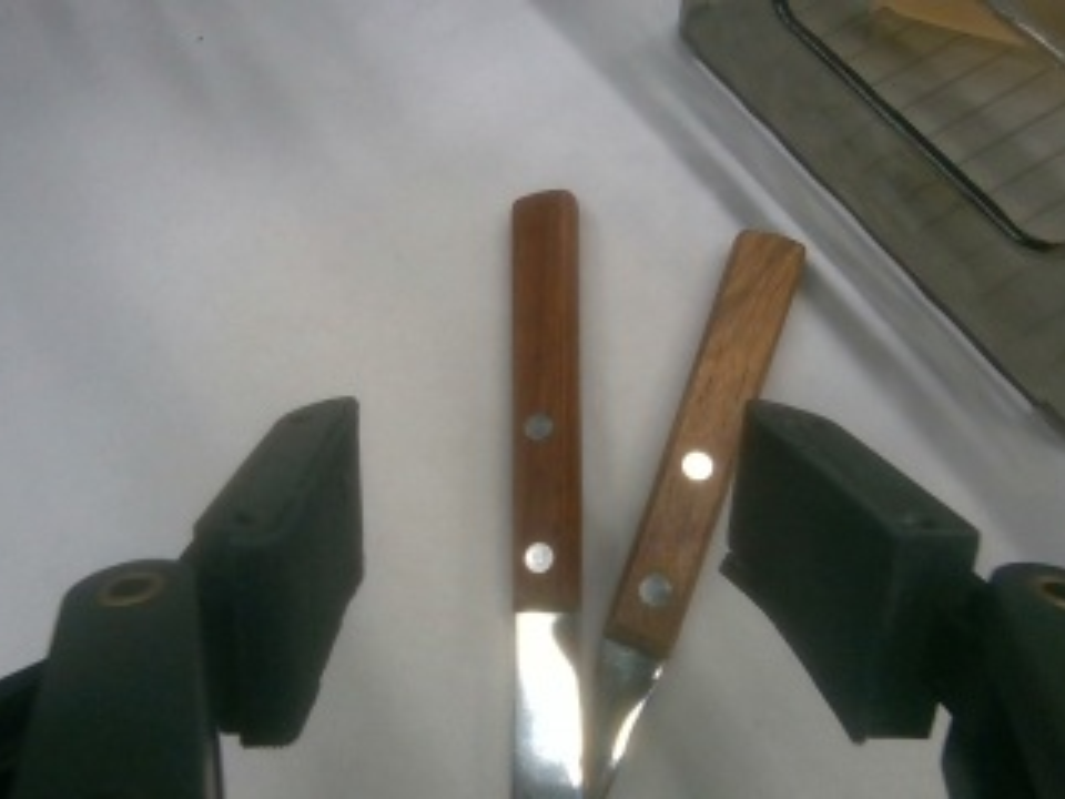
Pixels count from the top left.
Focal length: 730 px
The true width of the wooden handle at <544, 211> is 1.4cm.
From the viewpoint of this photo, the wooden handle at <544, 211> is 17.3cm away.
